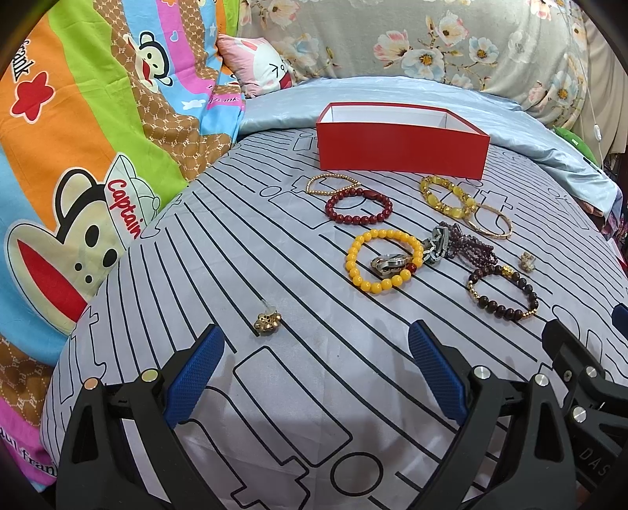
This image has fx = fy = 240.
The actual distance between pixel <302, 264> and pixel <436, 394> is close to 135 millimetres.
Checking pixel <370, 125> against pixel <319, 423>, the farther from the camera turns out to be pixel <370, 125>.
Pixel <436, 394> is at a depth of 75 millimetres.
